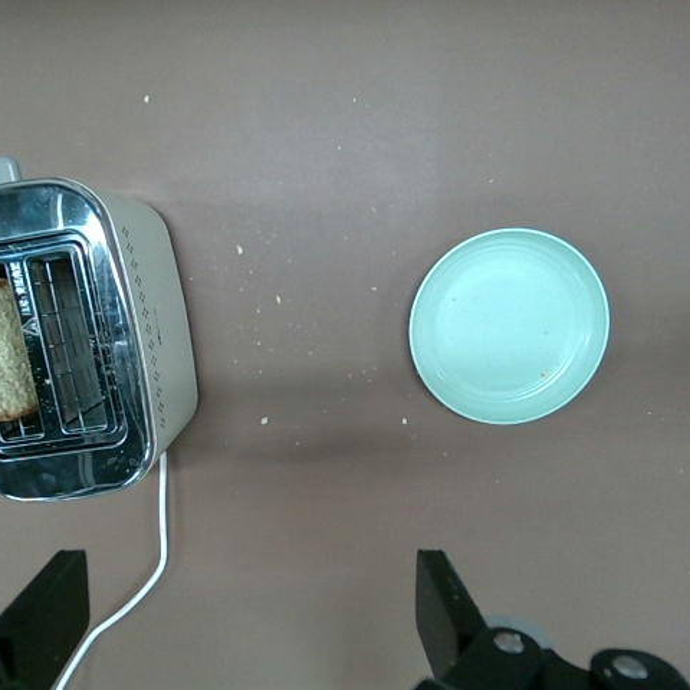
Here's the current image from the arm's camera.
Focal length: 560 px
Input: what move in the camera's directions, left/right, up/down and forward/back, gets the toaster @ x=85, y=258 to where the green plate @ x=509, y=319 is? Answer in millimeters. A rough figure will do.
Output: right 377, then down 37, then forward 162
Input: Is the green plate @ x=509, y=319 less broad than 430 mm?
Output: Yes.
